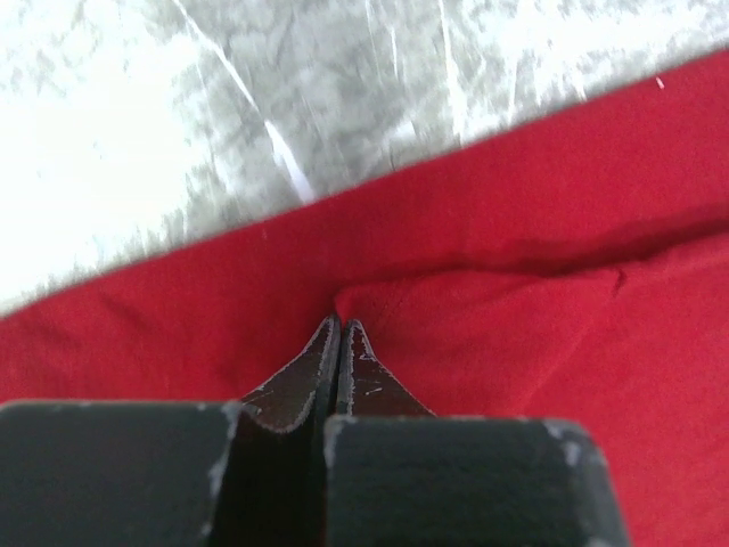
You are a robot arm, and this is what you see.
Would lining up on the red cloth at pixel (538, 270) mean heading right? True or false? true
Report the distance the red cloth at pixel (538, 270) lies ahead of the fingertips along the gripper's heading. 0.033 meters
